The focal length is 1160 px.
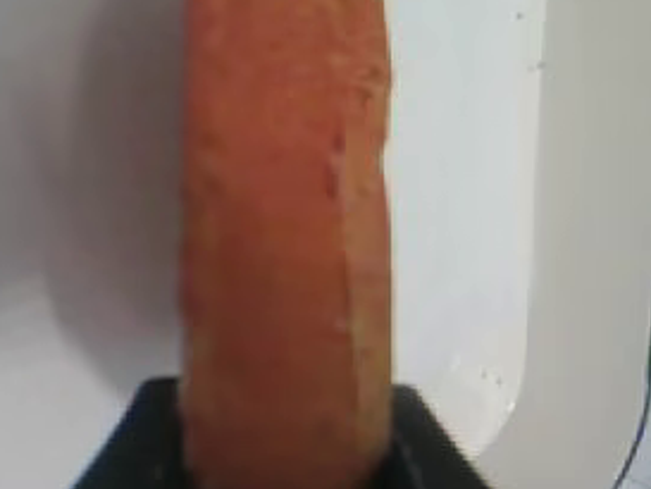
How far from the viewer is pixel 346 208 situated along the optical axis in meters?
0.092

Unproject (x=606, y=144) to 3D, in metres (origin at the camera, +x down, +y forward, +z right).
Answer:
(-0.019, 0.217, 0.052)

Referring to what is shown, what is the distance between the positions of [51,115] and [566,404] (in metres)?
0.136

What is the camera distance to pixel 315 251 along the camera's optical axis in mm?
91

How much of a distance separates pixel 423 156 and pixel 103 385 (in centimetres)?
6.8

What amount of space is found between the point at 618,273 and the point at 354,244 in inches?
5.78

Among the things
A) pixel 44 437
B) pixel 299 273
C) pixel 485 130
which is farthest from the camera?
pixel 485 130

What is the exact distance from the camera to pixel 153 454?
99 millimetres

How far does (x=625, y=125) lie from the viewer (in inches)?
8.39

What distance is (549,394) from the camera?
25.0cm

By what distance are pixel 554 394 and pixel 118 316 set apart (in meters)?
0.109

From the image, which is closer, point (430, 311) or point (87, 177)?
point (87, 177)

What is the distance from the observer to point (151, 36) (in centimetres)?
16.1

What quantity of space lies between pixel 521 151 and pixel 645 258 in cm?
3.0

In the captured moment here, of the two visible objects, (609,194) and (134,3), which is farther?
(609,194)

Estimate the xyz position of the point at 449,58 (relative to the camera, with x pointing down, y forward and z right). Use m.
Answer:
(-0.032, 0.200, 0.021)

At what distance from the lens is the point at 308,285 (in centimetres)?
9.1

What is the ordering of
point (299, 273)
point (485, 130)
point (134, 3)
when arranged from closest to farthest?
point (299, 273) < point (134, 3) < point (485, 130)

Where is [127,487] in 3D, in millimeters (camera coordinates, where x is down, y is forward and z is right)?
(19, 93, -16)

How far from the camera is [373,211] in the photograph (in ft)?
0.310

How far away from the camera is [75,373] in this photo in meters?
0.177

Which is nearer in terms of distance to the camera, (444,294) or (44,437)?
(44,437)
